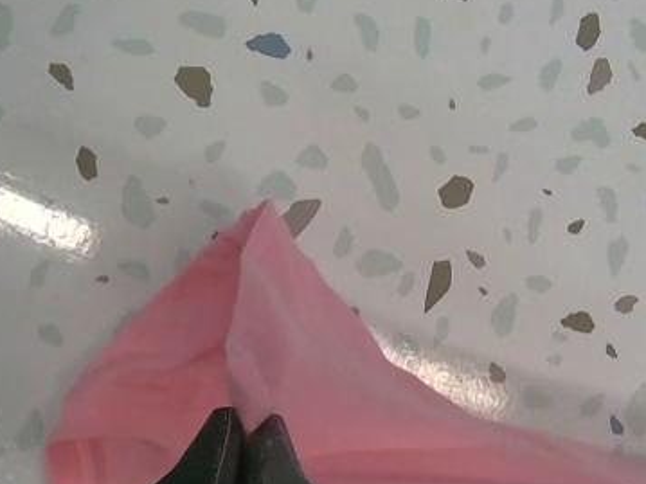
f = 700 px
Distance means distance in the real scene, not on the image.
### Determine the distance from the spot at (643, 98) to the spot at (443, 283). Reply in plain English.
About 5.9 in, straight-line.

### Would you say the spot at (594, 125) sits under 30 in away from the camera?
Yes.

### What's the distance between the spot at (180, 312) and the spot at (367, 168)? Reply in plain English.
The distance is about 4.3 in.

### camera to the spot at (83, 76) distance pls
Reply in plain English.
It's about 11.7 in away.

